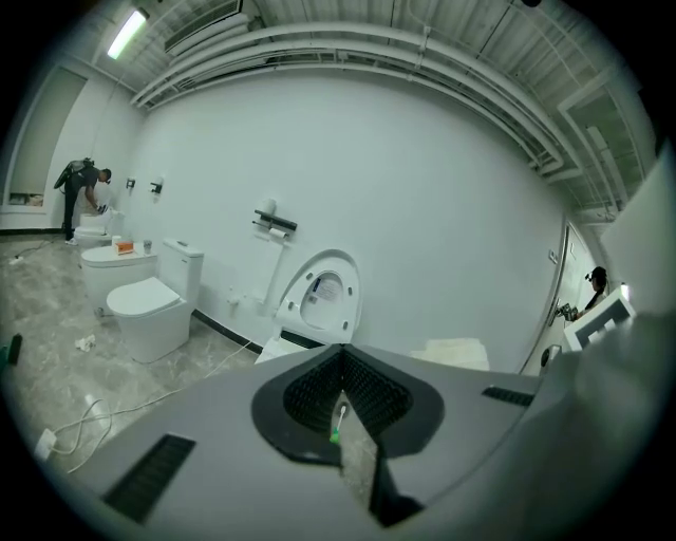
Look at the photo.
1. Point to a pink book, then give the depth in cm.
There isn't a pink book in this view.
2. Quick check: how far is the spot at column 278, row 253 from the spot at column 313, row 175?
57.1 centimetres.
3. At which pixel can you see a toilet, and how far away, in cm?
column 320, row 302, 85.2 centimetres
